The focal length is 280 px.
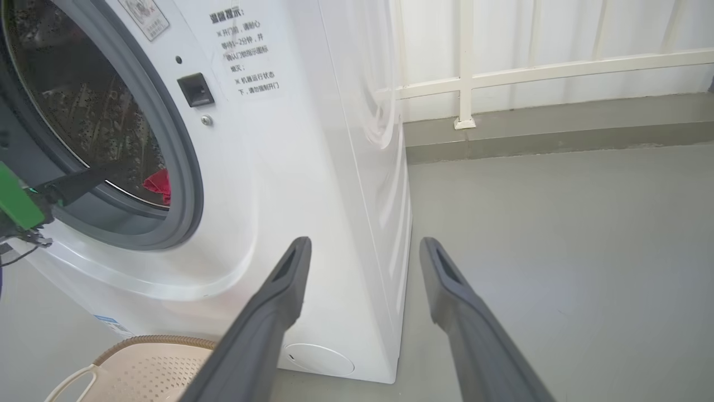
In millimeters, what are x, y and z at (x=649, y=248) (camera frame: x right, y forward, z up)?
(555, 495, -92)

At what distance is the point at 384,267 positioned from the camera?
1.126 feet

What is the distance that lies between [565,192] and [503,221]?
188 millimetres

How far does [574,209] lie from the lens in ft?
2.032

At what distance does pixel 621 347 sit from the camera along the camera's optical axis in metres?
0.388

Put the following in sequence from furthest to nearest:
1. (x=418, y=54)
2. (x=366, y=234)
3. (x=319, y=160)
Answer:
1. (x=418, y=54)
2. (x=366, y=234)
3. (x=319, y=160)

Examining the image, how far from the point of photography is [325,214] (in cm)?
21.1

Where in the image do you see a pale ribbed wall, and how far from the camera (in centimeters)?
(563, 28), 71.9 centimeters

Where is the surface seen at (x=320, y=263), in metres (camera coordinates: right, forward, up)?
(-0.033, 0.248, -0.058)

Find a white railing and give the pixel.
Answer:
(535, 71)

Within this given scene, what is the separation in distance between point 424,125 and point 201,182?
85.6 cm

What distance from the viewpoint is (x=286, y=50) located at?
5.73 inches

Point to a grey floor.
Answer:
(558, 251)

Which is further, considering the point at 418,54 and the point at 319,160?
the point at 418,54

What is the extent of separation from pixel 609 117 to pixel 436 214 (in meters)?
0.614

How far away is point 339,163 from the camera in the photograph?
0.199 metres

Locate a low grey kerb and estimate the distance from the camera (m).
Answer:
[558,132], 0.777 m

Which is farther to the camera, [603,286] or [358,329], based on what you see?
[603,286]

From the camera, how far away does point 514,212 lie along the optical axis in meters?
0.653

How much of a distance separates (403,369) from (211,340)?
0.968 feet

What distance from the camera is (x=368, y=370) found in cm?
36.3
